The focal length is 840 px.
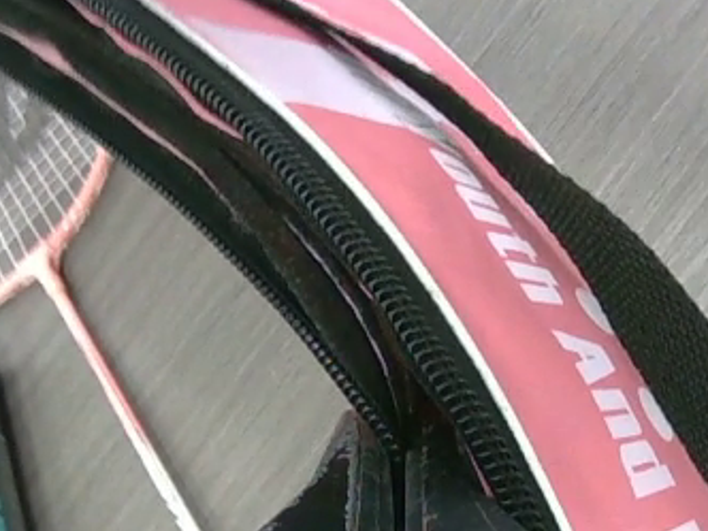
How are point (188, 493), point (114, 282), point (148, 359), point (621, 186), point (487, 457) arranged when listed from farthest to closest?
point (114, 282) → point (148, 359) → point (188, 493) → point (621, 186) → point (487, 457)

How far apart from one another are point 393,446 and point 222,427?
254mm

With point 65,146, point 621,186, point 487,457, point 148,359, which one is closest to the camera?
point 487,457

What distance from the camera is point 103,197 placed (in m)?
0.44

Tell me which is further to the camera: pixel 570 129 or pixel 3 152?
pixel 3 152

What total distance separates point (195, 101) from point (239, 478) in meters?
0.24

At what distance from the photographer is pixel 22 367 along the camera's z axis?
42.9 cm

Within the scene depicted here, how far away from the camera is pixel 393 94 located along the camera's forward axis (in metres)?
0.17

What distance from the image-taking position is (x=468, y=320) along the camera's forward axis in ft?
0.42

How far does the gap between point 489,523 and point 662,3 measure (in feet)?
1.00

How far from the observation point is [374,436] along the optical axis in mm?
127

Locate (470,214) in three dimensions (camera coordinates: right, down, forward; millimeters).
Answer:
(21, -9, 152)

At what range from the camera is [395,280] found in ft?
0.40

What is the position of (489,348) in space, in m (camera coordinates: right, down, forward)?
(0.021, 0.013, 0.126)

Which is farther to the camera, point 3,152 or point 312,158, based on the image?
point 3,152

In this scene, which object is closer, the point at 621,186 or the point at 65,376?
the point at 621,186

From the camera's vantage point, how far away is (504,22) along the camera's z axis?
374 mm

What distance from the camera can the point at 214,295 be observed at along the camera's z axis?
39.2 cm

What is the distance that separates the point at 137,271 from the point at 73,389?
0.06 metres

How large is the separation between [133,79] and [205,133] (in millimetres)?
15

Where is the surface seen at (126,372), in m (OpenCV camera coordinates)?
(-0.106, 0.051, 0.399)

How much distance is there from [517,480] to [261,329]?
0.27m

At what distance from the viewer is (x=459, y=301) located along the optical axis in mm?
130
